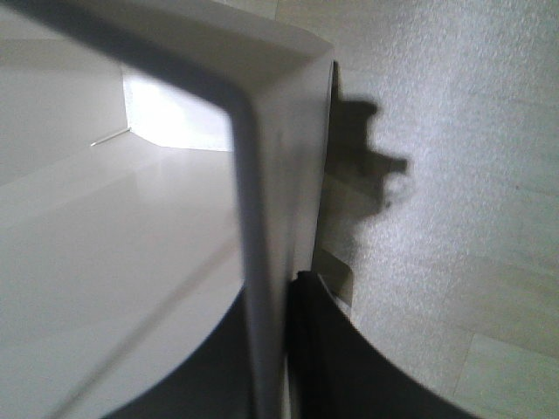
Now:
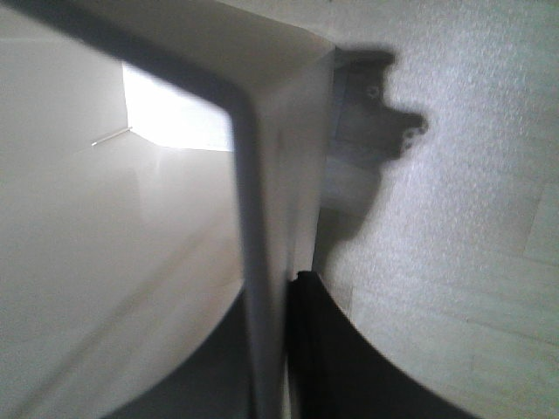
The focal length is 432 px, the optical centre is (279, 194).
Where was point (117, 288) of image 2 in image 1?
out of view
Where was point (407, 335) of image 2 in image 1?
[464, 199]
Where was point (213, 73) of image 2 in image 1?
on the gripper
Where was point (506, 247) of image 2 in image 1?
out of view
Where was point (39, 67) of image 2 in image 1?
out of view
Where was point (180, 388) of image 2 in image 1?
on the gripper
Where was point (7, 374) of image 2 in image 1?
out of view
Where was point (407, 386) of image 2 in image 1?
on the gripper
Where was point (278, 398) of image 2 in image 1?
on the gripper
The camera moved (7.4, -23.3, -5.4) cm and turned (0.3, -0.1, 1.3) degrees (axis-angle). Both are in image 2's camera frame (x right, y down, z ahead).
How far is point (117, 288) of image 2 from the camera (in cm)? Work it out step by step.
Same point in image 1: out of view, so can't triangulate
Depth ≈ 27.1 cm
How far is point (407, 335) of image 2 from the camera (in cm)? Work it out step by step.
Same point in image 1: (464, 199)
Lens distortion: small
Corrected for the turn = (464, 199) rotated by (-0.3, 0.1, -1.3) degrees = (465, 197)
Shift in y = 197 - 335 = -138 px
Pixels from centre = 197 - 194 = 3 px
Depth = (focal length · move down - pixels from centre · move ahead) / shift = (432 · (-23.3) - 3 · (-5.4)) / (-138) = (-10065.6 - (-16.2)) / (-138) = -10049.4 / (-138) = 72.8 cm
